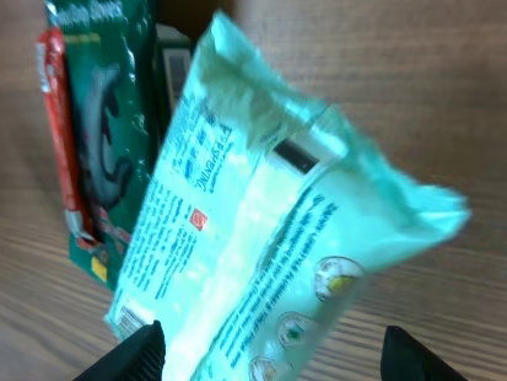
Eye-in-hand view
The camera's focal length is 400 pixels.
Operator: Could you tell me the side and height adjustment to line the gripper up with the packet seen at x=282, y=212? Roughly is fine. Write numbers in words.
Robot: right zero centimetres, up three centimetres
